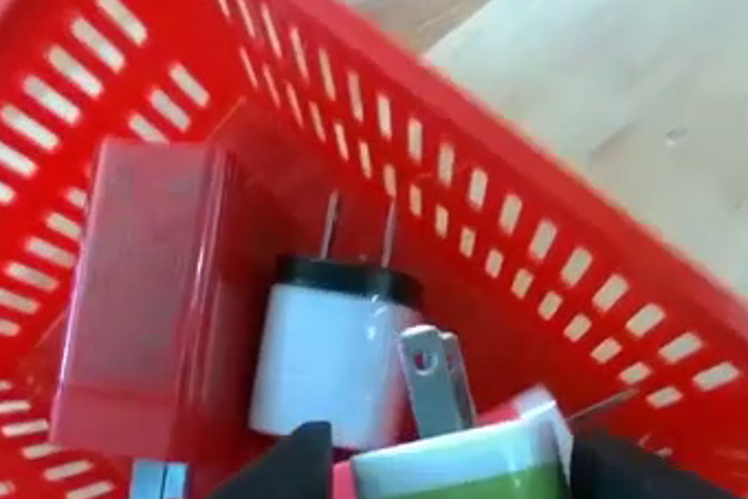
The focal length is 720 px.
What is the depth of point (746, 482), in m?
0.110
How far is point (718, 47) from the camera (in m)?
0.158
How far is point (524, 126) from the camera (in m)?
0.163
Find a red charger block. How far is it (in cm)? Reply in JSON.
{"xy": [183, 249], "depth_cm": 12.2}
